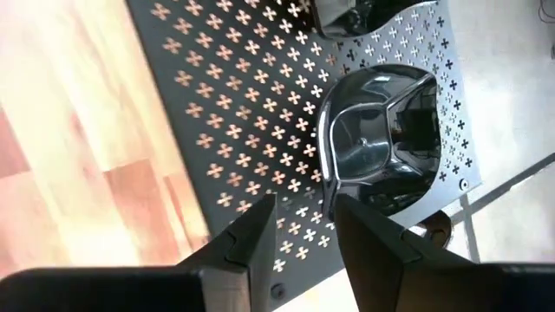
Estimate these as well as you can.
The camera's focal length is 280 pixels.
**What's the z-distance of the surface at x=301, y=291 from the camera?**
~0.167 m

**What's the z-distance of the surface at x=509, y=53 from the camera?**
~1.833 m

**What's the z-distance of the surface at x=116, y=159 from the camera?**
~0.244 m

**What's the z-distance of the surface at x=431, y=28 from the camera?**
~0.207 m

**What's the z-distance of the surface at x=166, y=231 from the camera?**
~0.263 m

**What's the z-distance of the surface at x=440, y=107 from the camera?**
~0.211 m

